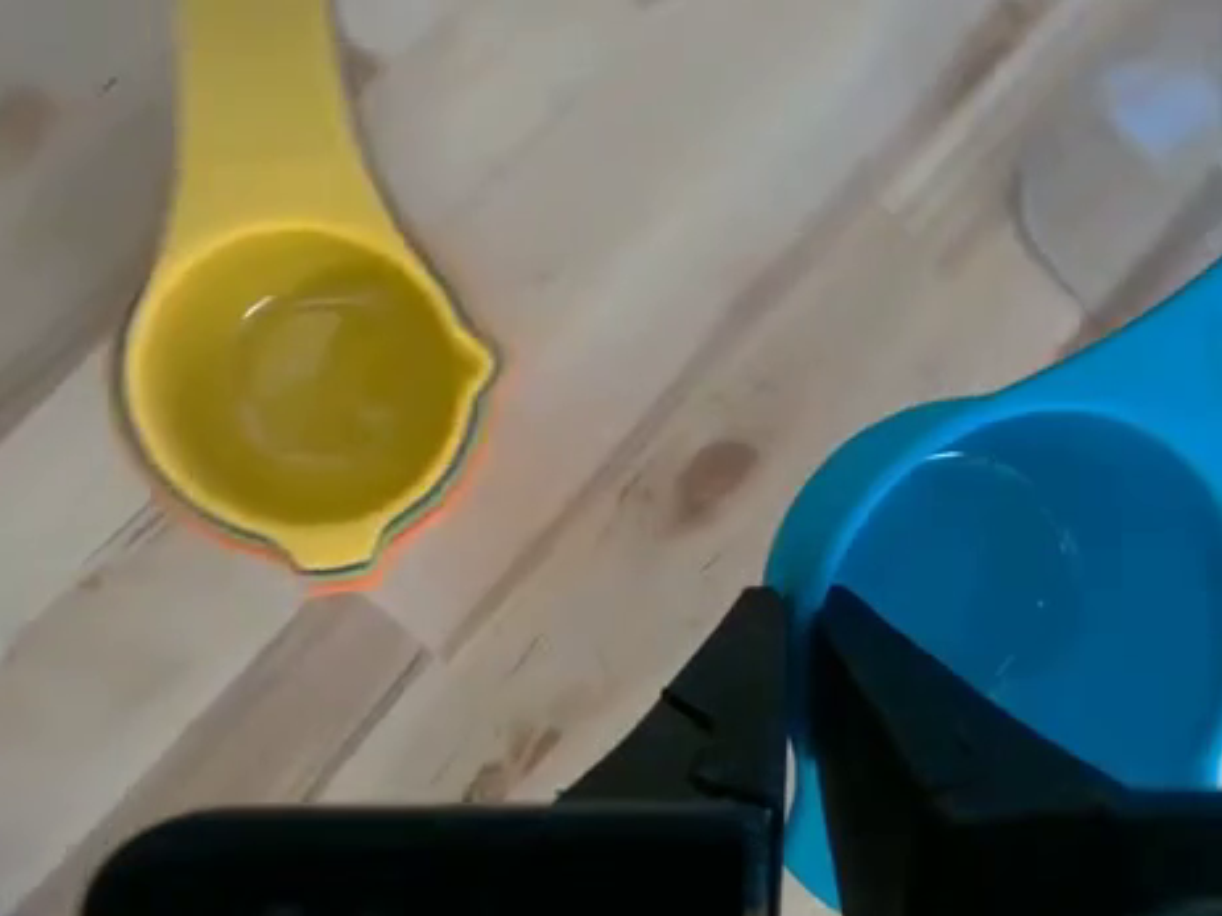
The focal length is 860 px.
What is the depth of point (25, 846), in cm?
24.2
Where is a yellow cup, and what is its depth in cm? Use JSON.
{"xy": [304, 357], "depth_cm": 21.8}
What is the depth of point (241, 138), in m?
0.184
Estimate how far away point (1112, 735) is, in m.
0.119
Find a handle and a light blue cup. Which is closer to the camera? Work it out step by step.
Handle: at (267, 149), depth ≈ 18.5 cm
Light blue cup: at (1072, 518), depth ≈ 12.2 cm
Comparison: 12.2 < 18.5
Closer: light blue cup
